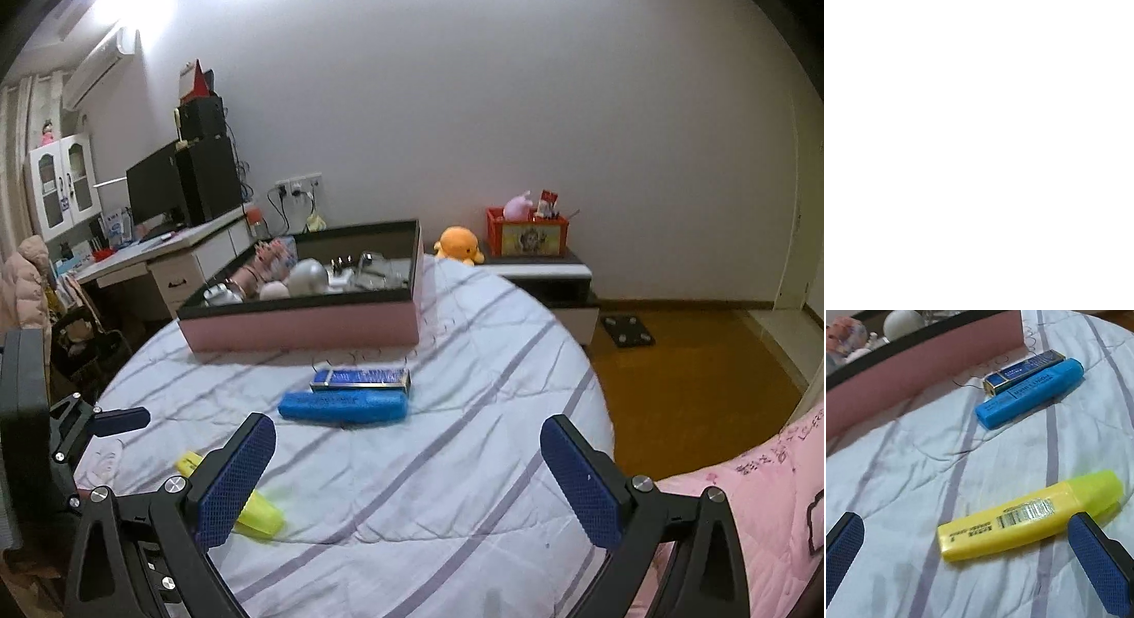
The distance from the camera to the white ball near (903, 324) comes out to 8 inches.
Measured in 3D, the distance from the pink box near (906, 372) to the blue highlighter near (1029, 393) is 4 inches.
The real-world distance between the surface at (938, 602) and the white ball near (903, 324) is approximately 9 inches.
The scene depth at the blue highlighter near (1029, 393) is 7 inches.
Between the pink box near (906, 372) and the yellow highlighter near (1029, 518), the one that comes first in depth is the yellow highlighter.
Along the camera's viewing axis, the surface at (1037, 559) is 5 inches out.
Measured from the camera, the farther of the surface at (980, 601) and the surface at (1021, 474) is the surface at (1021, 474).
